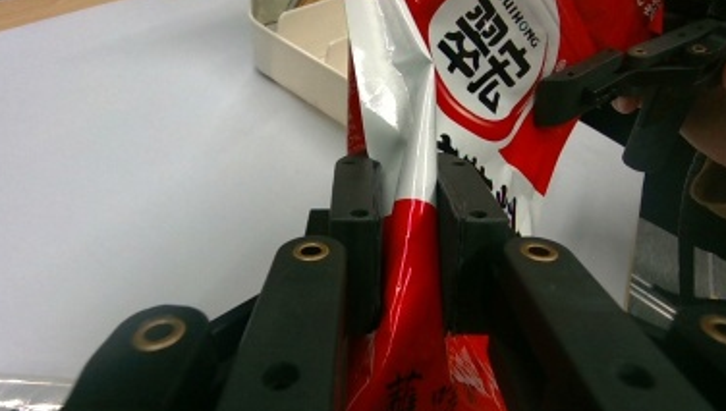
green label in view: 0
